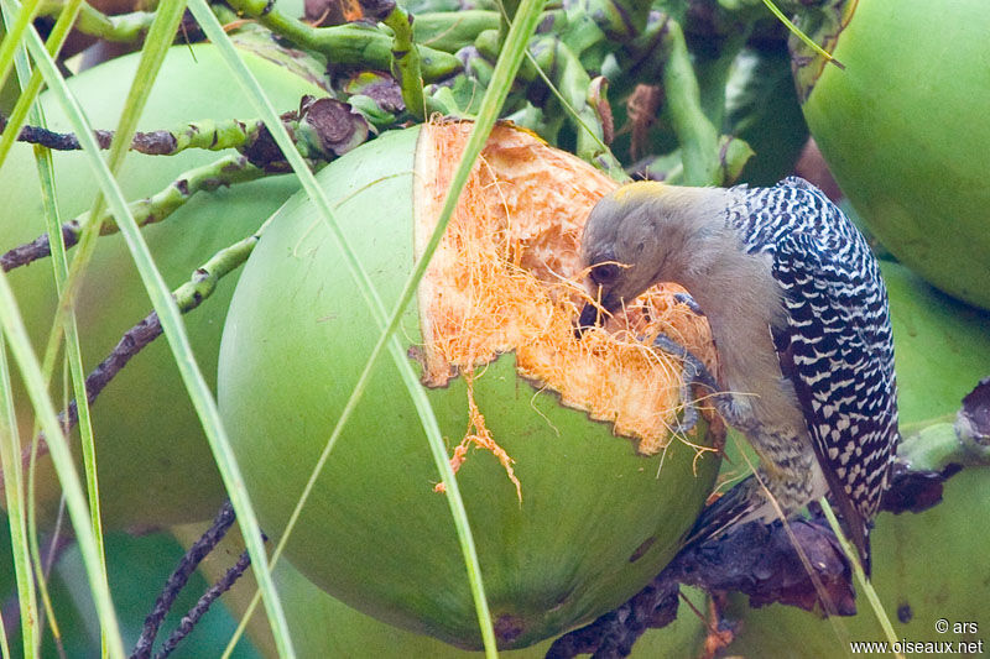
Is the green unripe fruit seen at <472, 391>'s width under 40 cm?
yes
